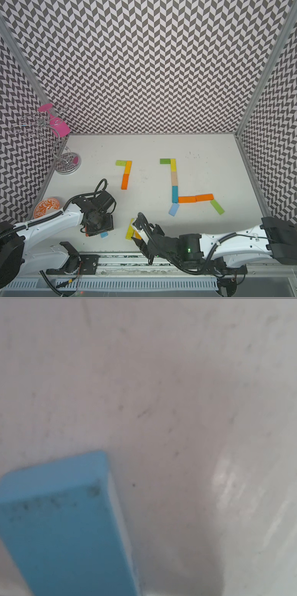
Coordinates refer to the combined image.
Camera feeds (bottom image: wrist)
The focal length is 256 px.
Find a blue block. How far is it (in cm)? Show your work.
Location: (66, 545)
Edge pixels: (30, 589), (132, 560)
Span in pixels = √((132 - 30)² + (589 - 560)²) = 106 px
True span ≈ 2.9 cm
Depth = focal length · true span / span in pixels = 256 · 2.9 / 106 = 7.0 cm
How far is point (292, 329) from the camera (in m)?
0.056
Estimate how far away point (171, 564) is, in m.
0.089
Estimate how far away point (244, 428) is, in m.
0.066
